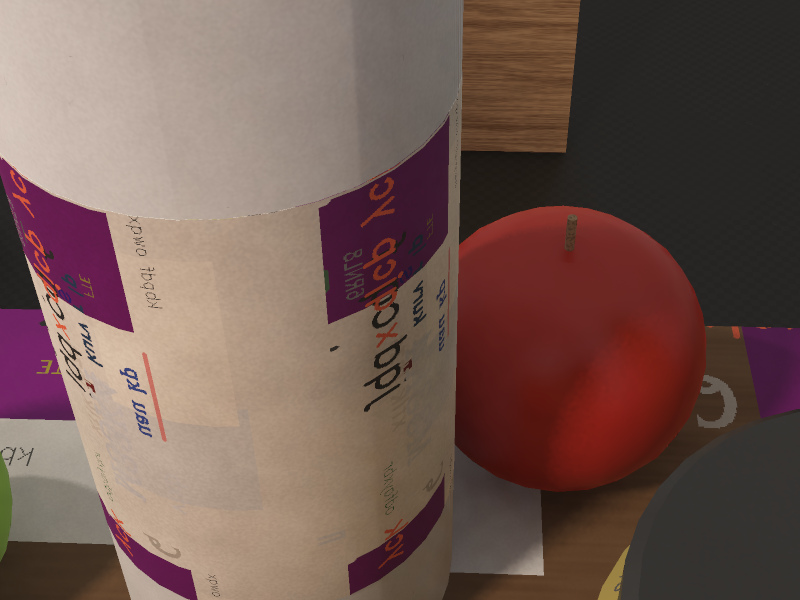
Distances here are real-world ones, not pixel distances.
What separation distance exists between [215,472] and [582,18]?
185.9 cm

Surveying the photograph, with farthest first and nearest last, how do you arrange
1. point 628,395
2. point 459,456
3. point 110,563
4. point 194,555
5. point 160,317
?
point 459,456
point 110,563
point 628,395
point 194,555
point 160,317

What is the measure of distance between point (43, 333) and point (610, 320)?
0.633 ft

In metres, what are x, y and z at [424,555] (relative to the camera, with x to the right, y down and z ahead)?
(0.006, 0.061, 0.293)

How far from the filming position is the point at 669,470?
35.2 cm

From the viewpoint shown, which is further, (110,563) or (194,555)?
(110,563)

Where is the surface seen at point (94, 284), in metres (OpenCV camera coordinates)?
(-0.053, -0.003, 0.213)

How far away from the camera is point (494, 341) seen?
305mm

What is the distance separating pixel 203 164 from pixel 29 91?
2.9cm

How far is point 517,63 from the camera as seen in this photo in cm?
163.8

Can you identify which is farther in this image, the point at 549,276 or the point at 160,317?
the point at 549,276

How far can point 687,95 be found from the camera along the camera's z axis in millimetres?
1838

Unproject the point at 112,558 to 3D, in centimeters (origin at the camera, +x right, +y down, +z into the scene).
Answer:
(-7.8, 7.1, 33.4)

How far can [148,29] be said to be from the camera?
0.172 meters

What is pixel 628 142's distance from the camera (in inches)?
69.13

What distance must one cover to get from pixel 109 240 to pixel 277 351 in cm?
3.6

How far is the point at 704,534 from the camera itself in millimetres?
158

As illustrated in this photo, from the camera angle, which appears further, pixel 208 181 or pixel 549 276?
pixel 549 276

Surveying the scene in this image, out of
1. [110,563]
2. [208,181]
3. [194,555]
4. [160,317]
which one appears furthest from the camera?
[110,563]

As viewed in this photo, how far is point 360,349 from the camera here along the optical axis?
8.93 inches

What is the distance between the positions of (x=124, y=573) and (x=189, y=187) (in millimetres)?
147

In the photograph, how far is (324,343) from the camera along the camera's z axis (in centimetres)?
22.1

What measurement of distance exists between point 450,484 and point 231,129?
13.9 cm
